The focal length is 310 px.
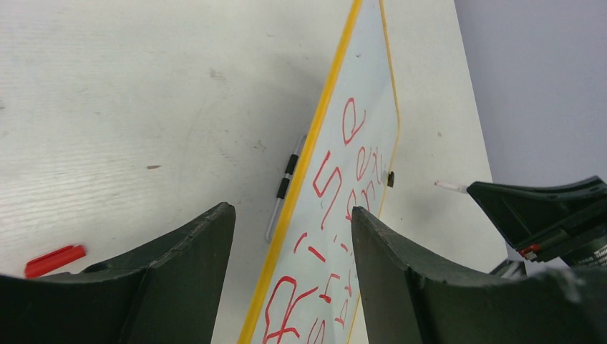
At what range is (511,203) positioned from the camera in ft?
1.110

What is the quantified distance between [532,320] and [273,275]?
0.165 metres

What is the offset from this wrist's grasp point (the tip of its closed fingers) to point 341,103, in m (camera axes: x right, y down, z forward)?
(0.037, -0.074, 0.097)

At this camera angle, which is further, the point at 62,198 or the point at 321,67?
the point at 321,67

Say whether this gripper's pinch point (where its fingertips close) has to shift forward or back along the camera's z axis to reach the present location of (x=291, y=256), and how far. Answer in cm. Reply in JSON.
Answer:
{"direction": "forward", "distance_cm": 5.8}

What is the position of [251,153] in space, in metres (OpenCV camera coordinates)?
(-0.061, -0.027, 0.378)

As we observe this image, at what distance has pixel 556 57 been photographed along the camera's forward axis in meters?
0.619

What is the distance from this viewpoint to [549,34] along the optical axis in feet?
2.041

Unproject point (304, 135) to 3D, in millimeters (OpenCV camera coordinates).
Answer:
(4, -56, 426)

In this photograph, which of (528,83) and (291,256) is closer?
(291,256)

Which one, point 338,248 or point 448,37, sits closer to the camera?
point 338,248

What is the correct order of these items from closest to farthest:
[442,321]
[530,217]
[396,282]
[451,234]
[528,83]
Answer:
[442,321] → [396,282] → [530,217] → [451,234] → [528,83]

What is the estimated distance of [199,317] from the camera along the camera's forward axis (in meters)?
0.104

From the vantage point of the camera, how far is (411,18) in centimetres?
60.6

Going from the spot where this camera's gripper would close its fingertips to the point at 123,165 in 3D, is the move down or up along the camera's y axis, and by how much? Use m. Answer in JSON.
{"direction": "up", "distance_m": 0.027}

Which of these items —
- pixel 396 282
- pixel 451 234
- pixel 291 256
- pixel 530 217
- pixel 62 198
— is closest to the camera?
pixel 396 282

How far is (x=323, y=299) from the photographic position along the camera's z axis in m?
0.284

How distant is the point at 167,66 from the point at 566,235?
44.7 cm

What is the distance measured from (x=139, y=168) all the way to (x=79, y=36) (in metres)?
0.134

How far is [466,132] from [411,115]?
0.635 feet

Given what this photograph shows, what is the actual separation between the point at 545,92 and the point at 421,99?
0.286 m

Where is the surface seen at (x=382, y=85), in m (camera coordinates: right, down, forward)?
(0.092, -0.103, 0.351)

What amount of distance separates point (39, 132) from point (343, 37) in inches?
10.61

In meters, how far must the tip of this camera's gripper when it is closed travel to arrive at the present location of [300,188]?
0.056

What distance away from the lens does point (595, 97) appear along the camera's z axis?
23.01 inches

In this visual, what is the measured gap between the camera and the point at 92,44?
294mm

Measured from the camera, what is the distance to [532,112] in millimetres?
666
